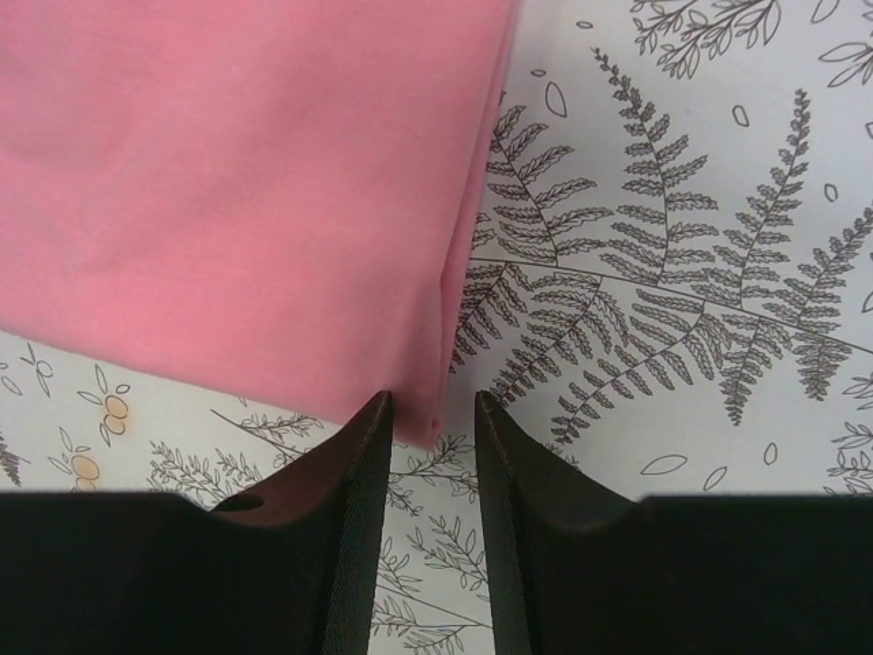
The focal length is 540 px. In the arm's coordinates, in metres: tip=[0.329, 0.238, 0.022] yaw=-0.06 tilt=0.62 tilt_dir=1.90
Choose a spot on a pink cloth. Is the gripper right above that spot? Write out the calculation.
Pink cloth: at (240, 180)
Where the gripper would land: (435, 397)
Error right in the image ≈ -0.050 m
Error up in the image ≈ 0.060 m
Image right, in the arm's axes = (cos(yaw), sin(yaw)) = (cos(-0.06), sin(-0.06)) = (0.998, -0.060)
Image up, in the arm's axes = (-sin(yaw), cos(yaw)) = (0.060, 0.998)
Move = error right × image right + error up × image up = -0.050 × (0.998, -0.060) + 0.060 × (0.060, 0.998) = (-0.046, 0.063) m
Goal = tip + move = (0.329, 0.238) + (-0.046, 0.063) = (0.283, 0.301) m
Distance to move = √((-0.046)² + 0.063²) = 0.078 m
Lined up (within 0.02 m)? 0.078 ≥ 0.02, so no
